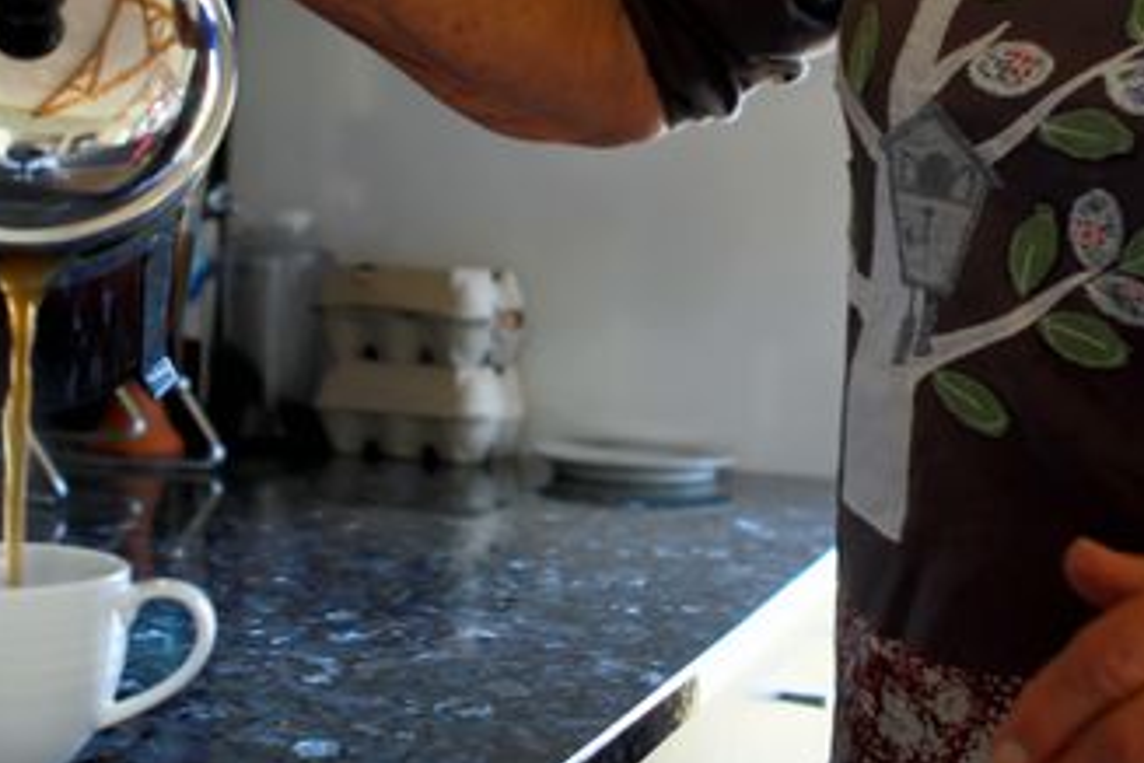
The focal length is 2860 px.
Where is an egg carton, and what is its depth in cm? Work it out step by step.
Location: (421, 411)
Edge pixels: (316, 407), (523, 414)
Span in the image = √((523 − 316)² + (414 − 407)²) = 207 px
True span ≈ 12.6 cm
Distance from the camera = focal length × true span / span in the image = 2860 × 12.6 / 207 = 174.1 cm
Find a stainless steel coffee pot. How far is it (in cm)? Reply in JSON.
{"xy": [29, 124], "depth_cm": 89.2}
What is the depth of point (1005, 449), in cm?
96.8
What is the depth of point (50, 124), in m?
0.895
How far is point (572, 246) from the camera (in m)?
1.829
